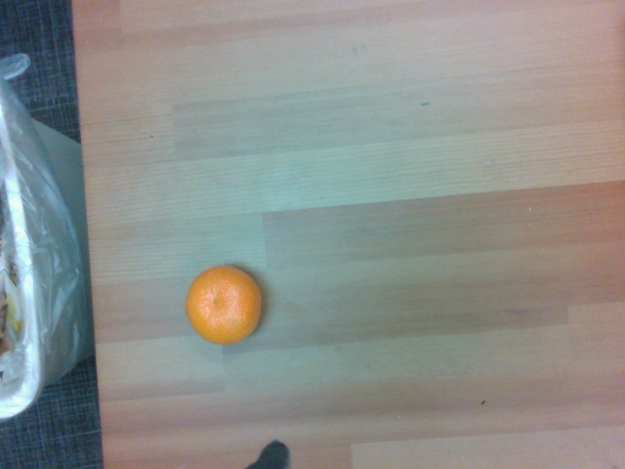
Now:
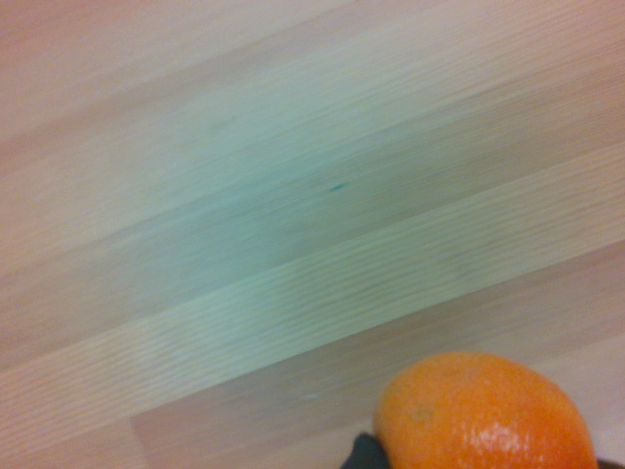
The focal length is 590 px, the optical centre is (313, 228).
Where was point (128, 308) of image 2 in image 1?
[280, 143]
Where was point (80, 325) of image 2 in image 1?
[247, 147]
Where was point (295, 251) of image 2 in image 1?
[392, 135]
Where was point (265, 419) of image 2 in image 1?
[343, 238]
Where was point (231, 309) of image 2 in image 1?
[343, 161]
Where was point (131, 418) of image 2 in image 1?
[261, 213]
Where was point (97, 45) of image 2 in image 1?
out of view
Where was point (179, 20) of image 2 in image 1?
out of view
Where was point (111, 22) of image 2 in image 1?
out of view
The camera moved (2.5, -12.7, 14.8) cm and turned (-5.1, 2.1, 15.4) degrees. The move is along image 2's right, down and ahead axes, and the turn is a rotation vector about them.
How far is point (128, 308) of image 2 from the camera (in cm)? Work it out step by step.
Match in image 1: (280, 143)
Lens distortion: small
Corrected for the turn = (280, 143) rotated by (5.1, -2.1, -15.4) degrees = (229, 104)
Parallax in y = 104 - 308 = -204 px
Pixels from centre = 104 - 228 = -124 px
Depth = (focal length · move down - pixels from centre · move ahead) / parallax = (590 · (-12.7) - (-124) · 14.8) / (-204) = (-7493 - (-1835.2)) / (-204) = -5657.8 / (-204) = 27.7 cm
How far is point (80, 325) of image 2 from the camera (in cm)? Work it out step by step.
Match in image 1: (247, 147)
Lens distortion: small
Corrected for the turn = (247, 147) rotated by (5.1, -2.1, -15.4) degrees = (197, 117)
Parallax in y = 117 - 325 = -208 px
Pixels from centre = 117 - 228 = -111 px
Depth = (focal length · move down - pixels from centre · move ahead) / parallax = (590 · (-12.7) - (-111) · 14.8) / (-208) = (-7493 - (-1642.8)) / (-208) = -5850.2 / (-208) = 28.1 cm
